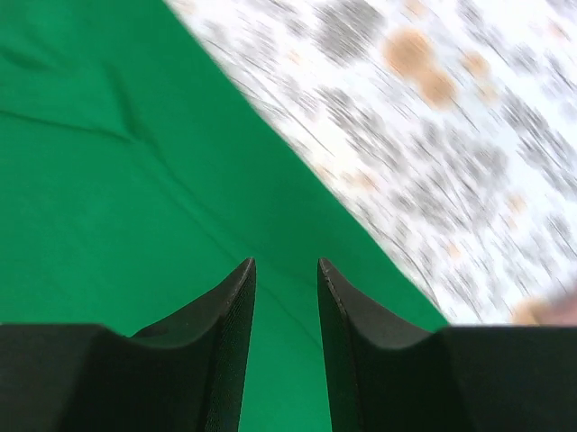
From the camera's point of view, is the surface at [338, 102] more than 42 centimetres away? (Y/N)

N.

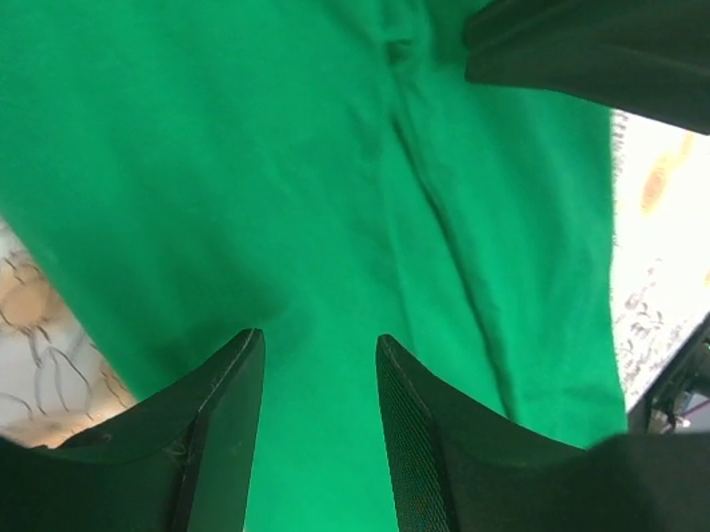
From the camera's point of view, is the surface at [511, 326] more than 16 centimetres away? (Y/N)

Y.

